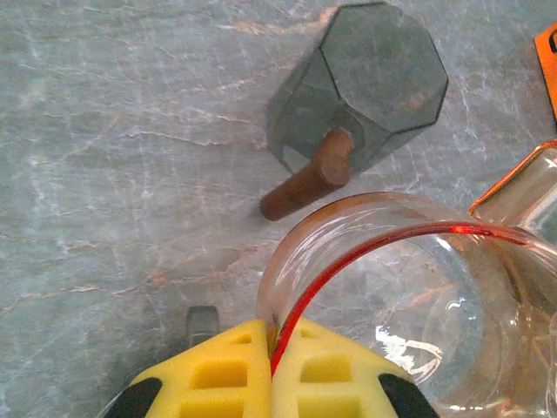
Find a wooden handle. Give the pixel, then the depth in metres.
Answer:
[318, 178], 0.168 metres

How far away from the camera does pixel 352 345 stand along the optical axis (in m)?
0.074

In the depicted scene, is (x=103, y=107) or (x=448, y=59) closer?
(x=103, y=107)

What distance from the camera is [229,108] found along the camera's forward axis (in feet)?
0.853

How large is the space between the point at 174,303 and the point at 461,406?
0.164m

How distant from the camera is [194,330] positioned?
157 mm

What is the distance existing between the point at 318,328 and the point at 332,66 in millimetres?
143

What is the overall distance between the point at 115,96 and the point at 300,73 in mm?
131

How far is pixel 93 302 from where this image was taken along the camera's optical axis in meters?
0.207

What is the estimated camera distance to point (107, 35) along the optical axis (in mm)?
244

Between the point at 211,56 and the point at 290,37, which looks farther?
the point at 290,37

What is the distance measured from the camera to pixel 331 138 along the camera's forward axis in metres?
0.191

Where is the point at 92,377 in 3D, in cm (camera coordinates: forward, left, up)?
(19.9, 10.7, -9.8)

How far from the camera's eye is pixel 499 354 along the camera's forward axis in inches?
5.17

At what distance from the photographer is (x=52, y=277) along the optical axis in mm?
204

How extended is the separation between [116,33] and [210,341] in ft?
0.826

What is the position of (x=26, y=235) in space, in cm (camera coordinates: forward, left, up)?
(20.4, 14.9, -1.5)

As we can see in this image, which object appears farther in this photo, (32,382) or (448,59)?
(448,59)
